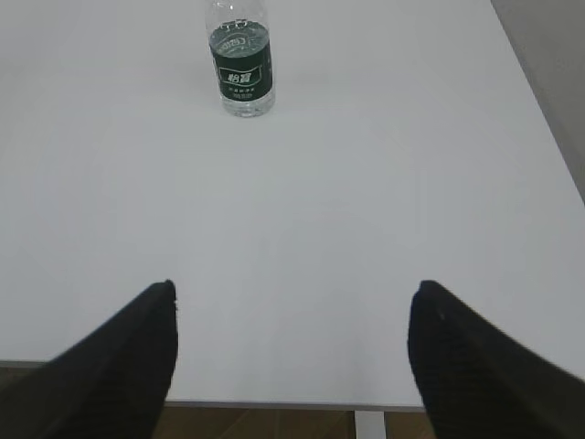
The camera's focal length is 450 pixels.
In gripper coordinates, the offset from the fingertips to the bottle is four centimetres left, five centimetres up and thirty-four centimetres forward.
